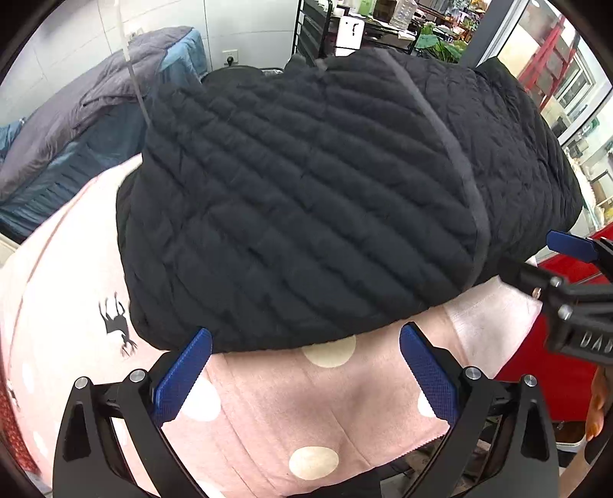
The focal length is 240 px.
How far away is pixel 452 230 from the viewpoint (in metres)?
0.14

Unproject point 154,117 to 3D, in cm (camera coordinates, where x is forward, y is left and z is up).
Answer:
(16.8, 14.7, 14.1)

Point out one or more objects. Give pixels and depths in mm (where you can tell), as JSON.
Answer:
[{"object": "grey band", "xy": [464, 170]}, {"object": "pink polka-dot blanket", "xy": [290, 402], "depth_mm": 262}, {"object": "black quilted jacket", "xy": [306, 214], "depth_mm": 156}, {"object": "black wire shelf cart", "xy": [326, 27]}]

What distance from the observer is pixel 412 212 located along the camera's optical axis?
147 millimetres

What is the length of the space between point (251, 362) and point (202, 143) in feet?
0.84

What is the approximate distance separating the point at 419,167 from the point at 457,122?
0.07 metres

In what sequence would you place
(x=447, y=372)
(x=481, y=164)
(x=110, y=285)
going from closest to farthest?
(x=447, y=372) < (x=481, y=164) < (x=110, y=285)

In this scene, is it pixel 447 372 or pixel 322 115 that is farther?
pixel 322 115

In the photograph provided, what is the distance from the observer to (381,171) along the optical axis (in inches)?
5.99

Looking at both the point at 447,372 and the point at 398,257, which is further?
the point at 398,257

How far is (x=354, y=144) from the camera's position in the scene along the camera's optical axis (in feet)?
0.52

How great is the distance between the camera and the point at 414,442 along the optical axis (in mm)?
234

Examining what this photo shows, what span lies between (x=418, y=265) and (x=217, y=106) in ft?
0.72

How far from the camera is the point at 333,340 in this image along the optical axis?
16.9cm

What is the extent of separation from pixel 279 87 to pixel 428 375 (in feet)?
0.81

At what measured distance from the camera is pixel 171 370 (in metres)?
0.07

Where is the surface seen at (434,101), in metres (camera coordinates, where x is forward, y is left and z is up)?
(0.145, -0.116, 0.137)

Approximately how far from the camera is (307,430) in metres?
0.25
